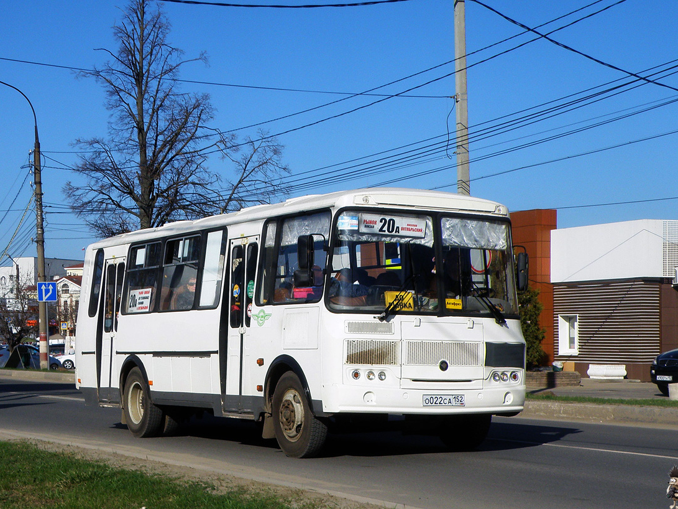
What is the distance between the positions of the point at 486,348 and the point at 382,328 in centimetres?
134

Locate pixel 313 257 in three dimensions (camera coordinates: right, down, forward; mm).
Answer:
(-276, 30, 10052)

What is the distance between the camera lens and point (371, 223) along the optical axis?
33.0ft

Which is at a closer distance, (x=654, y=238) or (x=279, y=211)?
(x=279, y=211)

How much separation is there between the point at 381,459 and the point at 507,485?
230cm

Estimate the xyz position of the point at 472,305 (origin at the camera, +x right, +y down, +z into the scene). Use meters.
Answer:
(1.50, 0.57, 10.41)

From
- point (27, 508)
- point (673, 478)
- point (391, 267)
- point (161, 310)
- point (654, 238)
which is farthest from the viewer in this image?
point (654, 238)

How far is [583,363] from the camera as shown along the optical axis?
3344 centimetres

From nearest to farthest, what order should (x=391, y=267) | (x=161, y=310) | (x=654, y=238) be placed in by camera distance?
(x=391, y=267), (x=161, y=310), (x=654, y=238)

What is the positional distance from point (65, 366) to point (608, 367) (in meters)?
32.0

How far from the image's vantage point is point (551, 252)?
35.1 metres

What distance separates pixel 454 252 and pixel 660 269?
74.2ft

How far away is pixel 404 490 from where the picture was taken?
8.20m

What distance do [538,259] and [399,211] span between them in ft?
86.0

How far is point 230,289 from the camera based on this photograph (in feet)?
38.4

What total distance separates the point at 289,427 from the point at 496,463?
7.54ft

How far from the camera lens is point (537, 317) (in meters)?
30.4

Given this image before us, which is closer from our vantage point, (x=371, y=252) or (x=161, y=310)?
(x=371, y=252)

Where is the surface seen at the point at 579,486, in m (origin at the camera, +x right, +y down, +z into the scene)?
(2.19, 2.11, 8.47)

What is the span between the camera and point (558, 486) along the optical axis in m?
8.45

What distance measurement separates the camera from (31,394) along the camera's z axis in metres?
24.5

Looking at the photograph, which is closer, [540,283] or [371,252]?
[371,252]

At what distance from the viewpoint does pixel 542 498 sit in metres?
7.82
